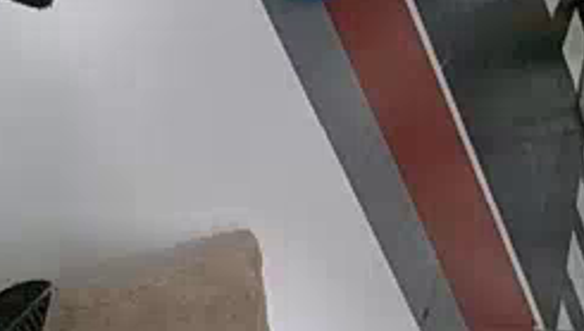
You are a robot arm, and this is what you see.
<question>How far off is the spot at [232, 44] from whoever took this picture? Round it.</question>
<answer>48 cm.</answer>
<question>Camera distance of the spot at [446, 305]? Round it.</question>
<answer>254 cm.</answer>
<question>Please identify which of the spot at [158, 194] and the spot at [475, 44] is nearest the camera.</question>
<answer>The spot at [158, 194].</answer>
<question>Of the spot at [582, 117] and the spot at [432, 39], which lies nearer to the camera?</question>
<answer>The spot at [432, 39].</answer>
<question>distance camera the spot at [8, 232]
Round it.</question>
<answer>30 cm.</answer>
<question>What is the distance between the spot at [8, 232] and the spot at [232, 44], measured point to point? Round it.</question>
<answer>26 cm.</answer>
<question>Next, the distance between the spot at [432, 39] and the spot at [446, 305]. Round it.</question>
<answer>154 cm.</answer>
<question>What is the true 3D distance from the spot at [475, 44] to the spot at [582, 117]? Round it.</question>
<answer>314 cm.</answer>
